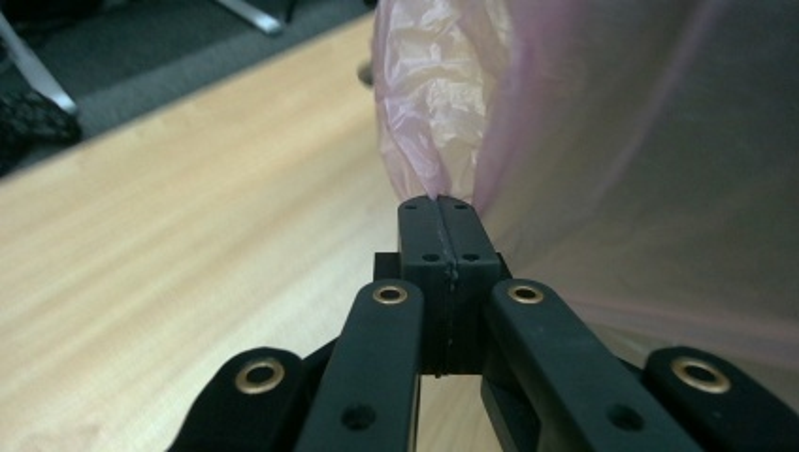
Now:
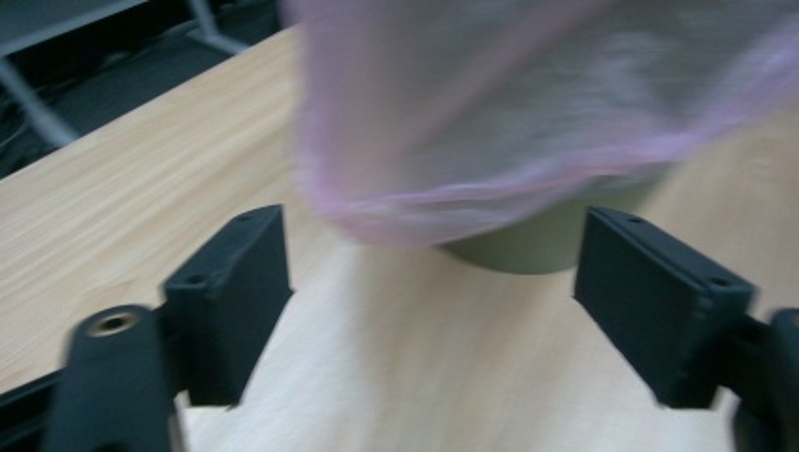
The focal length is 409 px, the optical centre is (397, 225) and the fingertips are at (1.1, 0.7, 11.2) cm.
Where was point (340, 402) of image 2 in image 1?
out of view
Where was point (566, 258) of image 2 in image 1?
out of view
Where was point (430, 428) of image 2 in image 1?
out of view
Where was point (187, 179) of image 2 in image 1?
[190, 253]
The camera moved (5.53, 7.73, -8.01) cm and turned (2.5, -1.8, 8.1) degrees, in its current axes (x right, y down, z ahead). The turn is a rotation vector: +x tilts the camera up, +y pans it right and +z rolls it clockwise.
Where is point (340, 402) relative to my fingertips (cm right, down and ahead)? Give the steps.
Same point in image 1: out of view, so can't triangulate
Depth ~ 20.1 cm
Right of the camera = (x - centre x) * depth / focal length = (340 - 397) * 20.1 / 409 = -2.8 cm
Down from the camera = (y - centre y) * depth / focal length = (402 - 225) * 20.1 / 409 = 8.7 cm
From the fingertips = (right, down, depth) - fingertips = (-2.8, 8.7, 20.1) - (1.1, 0.7, 11.2) = (-3.9, 8.0, 8.9) cm
Between the fingers? no
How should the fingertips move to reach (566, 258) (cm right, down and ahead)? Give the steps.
Same point in image 1: out of view, so can't triangulate
Depth ~ 23.4 cm
Right of the camera = (x - centre x) * depth / focal length = (566 - 397) * 23.4 / 409 = 9.7 cm
Down from the camera = (y - centre y) * depth / focal length = (258 - 225) * 23.4 / 409 = 1.9 cm
From the fingertips = (right, down, depth) - fingertips = (9.7, 1.9, 23.4) - (1.1, 0.7, 11.2) = (8.6, 1.2, 12.2) cm
Between the fingers? no
